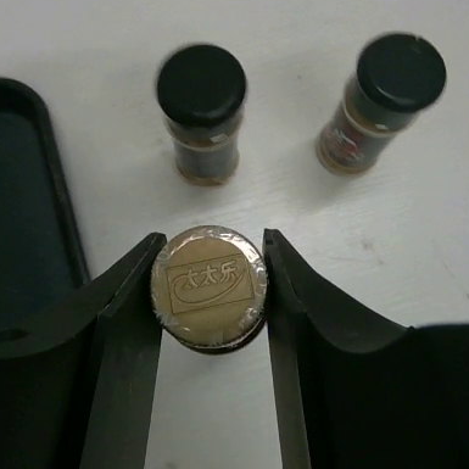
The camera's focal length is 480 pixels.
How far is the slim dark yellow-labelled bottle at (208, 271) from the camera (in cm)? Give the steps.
Physical size ≈ 3.0 cm
Edges: (208, 225), (208, 352)
Size in pixels = 352 - 225 = 127 px
Depth = focal length * physical size / size in pixels = 480 * 3.0 / 127 = 11.3 cm
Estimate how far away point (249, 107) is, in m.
0.323
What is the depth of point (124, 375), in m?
0.091
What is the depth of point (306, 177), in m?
0.310
